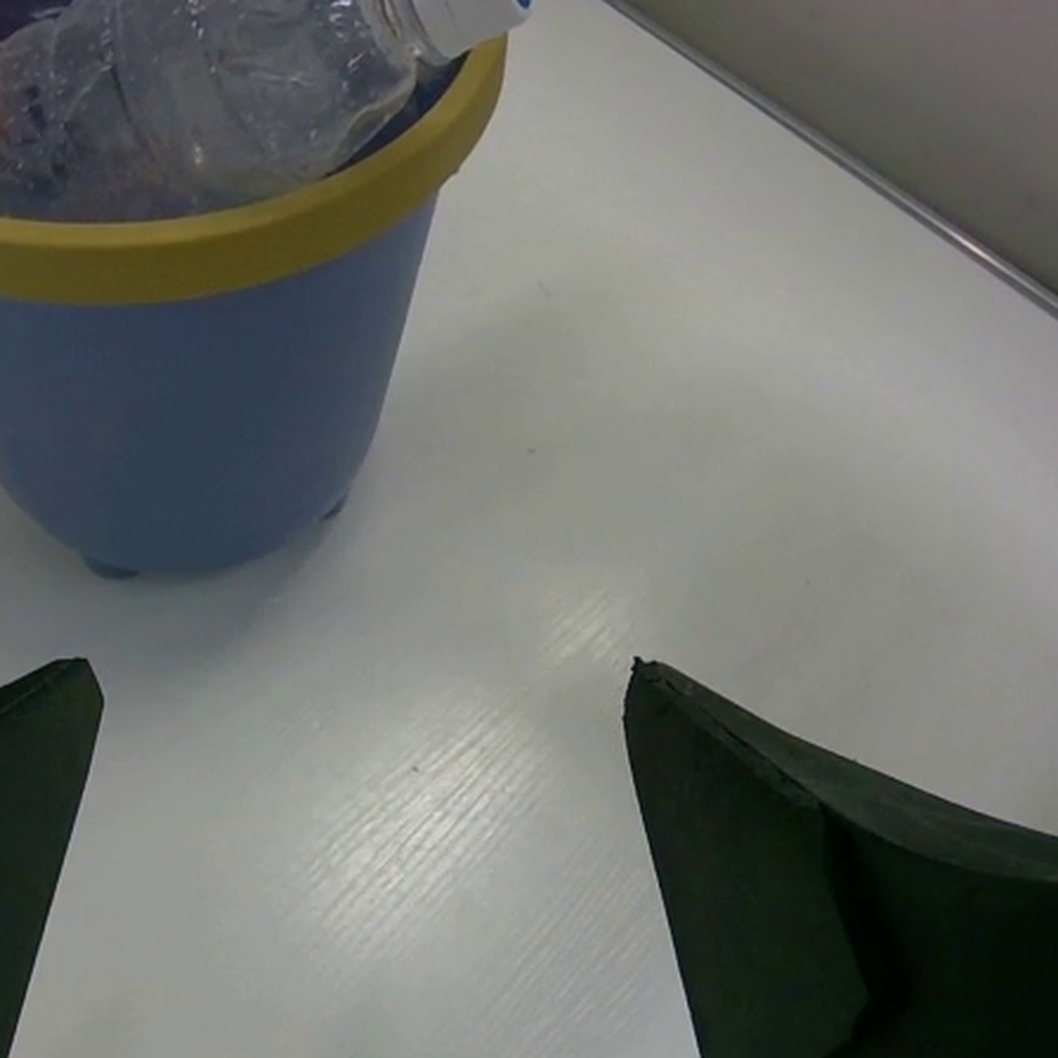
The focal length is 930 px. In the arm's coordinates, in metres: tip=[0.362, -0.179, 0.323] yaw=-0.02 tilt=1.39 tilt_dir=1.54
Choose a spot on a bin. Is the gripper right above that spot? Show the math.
Bin: at (164, 402)
Where the gripper would land: (334, 945)
Gap right in the image ≈ -0.062 m
Gap up in the image ≈ 0.144 m
Image right, in the arm's axes = (cos(yaw), sin(yaw)) = (cos(-0.02), sin(-0.02)) = (1.000, -0.020)
Image up, in the arm's axes = (-sin(yaw), cos(yaw)) = (0.020, 1.000)
Move = gap right × image right + gap up × image up = -0.062 × (1.000, -0.020) + 0.144 × (0.020, 1.000) = (-0.059, 0.145) m
New position = tip + move = (0.362, -0.179) + (-0.059, 0.145) = (0.303, -0.034) m
Distance to move = √((-0.059)² + 0.145²) = 0.157 m
Lined up (within 0.02 m)? 0.157 ≥ 0.02, so no
